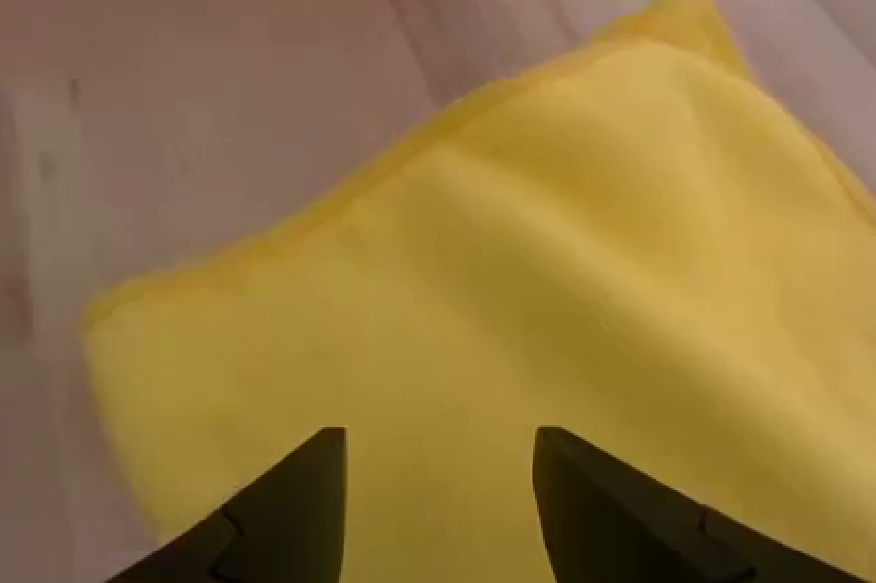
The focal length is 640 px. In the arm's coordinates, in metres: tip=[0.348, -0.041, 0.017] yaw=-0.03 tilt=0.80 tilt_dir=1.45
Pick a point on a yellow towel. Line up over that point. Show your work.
Yellow towel: at (554, 320)
Going straight down, the gripper lands at: (432, 483)
Offset right in the picture ≈ 0.027 m
Offset up in the picture ≈ 0.036 m
Picture right, in the arm's axes = (cos(yaw), sin(yaw)) = (cos(-0.03), sin(-0.03)) = (1.000, -0.030)
Picture up, in the arm's axes = (-sin(yaw), cos(yaw)) = (0.030, 1.000)
Move = offset right × picture right + offset up × picture up = 0.027 × (1.000, -0.030) + 0.036 × (0.030, 1.000) = (0.028, 0.035) m
New position = tip + move = (0.348, -0.041) + (0.028, 0.035) = (0.376, -0.006) m
Length of the move = √(0.028² + 0.035²) = 0.045 m
Already lined up (within 0.02 m)? 0.045 ≥ 0.02, so no
